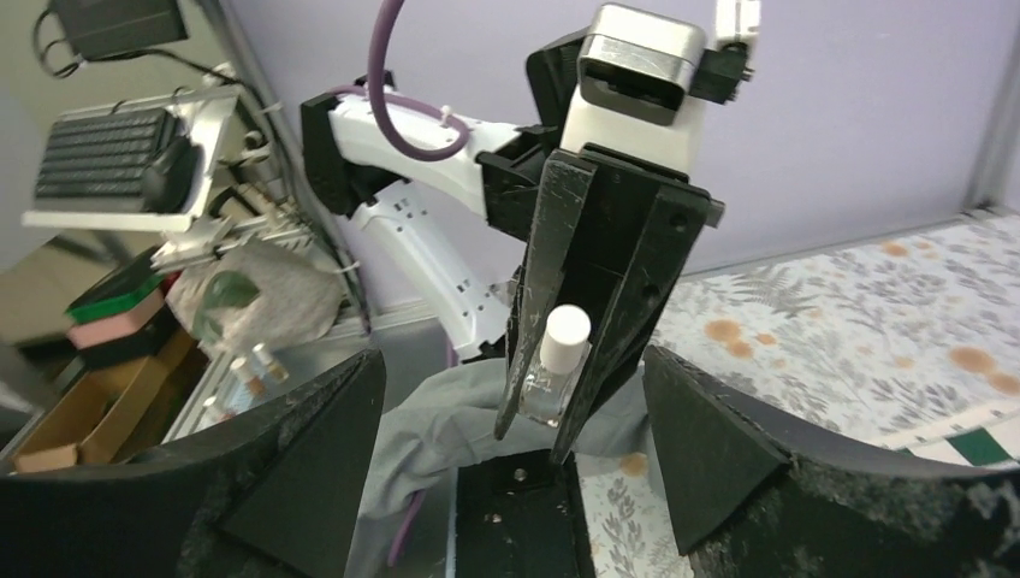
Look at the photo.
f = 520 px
Operator: Which is farther away in this picture, the floral cloth at pixel (861, 336) or the bottle at pixel (557, 364)?
Robot: The floral cloth lies farther out.
Operator: Estimate the distance from the camera to the white cap at pixel (568, 324). [centimeters]
Robot: I'd say 18.4 cm.
Operator: Edge to edge, how wide is the white cap at pixel (568, 324) (centimeters)?
Robot: Roughly 1.5 cm.
